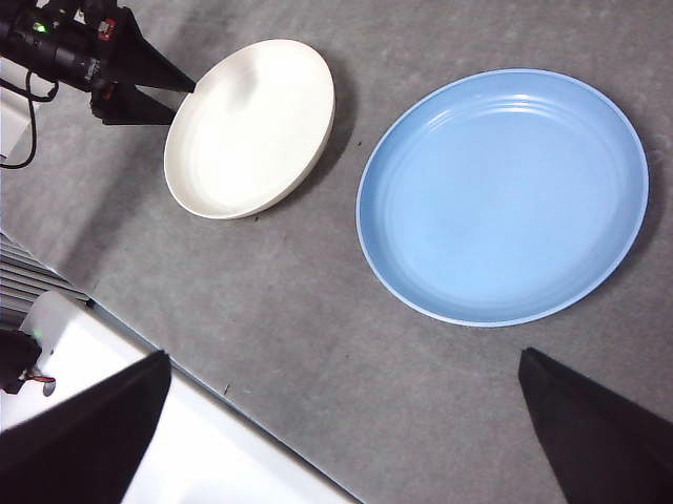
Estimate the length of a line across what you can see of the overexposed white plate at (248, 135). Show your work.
Real span ≈ 19.8 cm
Opposite edges: (178, 202), (322, 59)
Span in the image = √((322 - 178)² + (202 - 59)²) = 203 px
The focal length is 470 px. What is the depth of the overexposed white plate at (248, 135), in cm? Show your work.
Depth = focal length · real span / span in the image = 470 · 19.8 / 203 = 45.8 cm
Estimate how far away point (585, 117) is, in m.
0.337
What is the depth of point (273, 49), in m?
0.496
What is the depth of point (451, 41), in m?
0.426
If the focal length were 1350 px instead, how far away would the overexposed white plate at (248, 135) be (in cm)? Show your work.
Depth = focal length · real span / span in the image = 1350 · 19.8 / 203 = 131.7 cm
